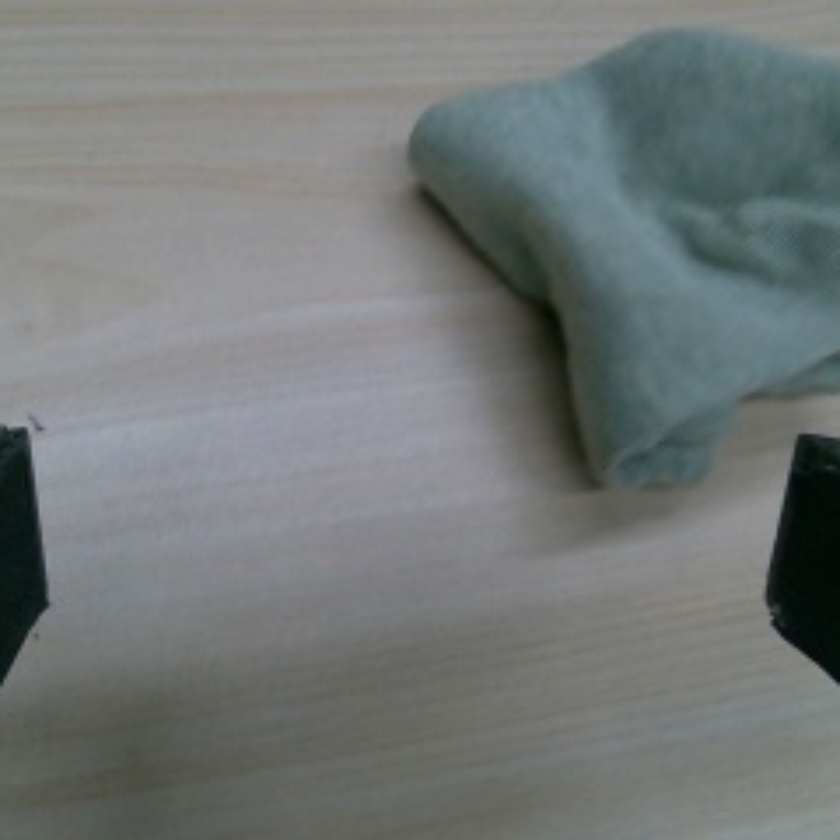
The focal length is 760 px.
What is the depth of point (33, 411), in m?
0.139
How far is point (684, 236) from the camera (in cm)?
14.5
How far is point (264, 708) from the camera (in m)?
0.123
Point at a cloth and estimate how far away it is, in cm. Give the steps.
Position in the image: (712, 225)
Edges: (617, 47), (817, 392)
Apparent span = √((817 − 617)² + (392 − 47)²) = 399 px
True span ≈ 8.1 cm
Depth = focal length × true span / apparent span = 760 × 8.1 / 399 = 15.4 cm
